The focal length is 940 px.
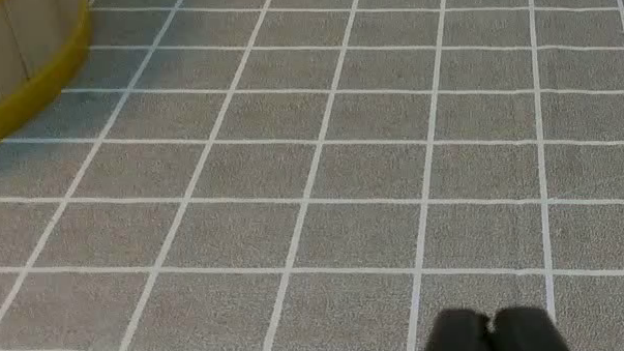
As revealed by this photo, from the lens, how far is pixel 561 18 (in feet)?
1.540

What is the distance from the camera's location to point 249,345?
32.2cm

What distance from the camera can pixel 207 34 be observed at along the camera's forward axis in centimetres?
48.9

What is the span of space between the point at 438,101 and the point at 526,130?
4.5 centimetres

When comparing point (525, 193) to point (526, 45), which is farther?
point (526, 45)

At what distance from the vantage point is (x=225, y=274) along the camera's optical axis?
1.147ft

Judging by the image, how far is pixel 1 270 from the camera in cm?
36.6

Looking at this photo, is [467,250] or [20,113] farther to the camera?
[20,113]

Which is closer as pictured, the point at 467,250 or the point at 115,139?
the point at 467,250

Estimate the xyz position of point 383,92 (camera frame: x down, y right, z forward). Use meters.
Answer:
(-0.038, 0.032, 0.432)

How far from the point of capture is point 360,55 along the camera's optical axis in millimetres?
460

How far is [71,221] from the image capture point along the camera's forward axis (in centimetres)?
38.4

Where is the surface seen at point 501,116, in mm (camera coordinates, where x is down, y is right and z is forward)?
(-26, 83, 407)

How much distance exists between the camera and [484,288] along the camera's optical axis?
32.8cm

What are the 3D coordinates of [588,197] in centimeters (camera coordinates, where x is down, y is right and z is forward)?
(0.9, 10.8, 35.9)

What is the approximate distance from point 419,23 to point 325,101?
0.082 meters

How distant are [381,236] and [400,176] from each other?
0.120 ft

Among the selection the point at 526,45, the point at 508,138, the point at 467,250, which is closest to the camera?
the point at 467,250

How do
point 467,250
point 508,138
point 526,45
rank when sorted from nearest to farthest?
point 467,250 → point 508,138 → point 526,45

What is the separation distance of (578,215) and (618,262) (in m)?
0.028

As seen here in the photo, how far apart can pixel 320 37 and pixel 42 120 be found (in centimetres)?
13.4

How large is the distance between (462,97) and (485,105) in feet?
0.041

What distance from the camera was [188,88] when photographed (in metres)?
0.451
